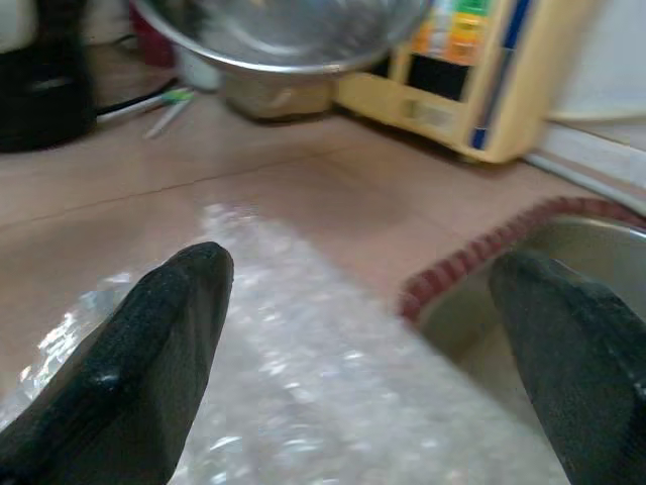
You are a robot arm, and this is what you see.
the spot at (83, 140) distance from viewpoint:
0.371m
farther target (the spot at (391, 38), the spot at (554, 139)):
the spot at (554, 139)
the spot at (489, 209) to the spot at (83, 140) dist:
0.371m
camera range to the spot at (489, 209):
0.345m
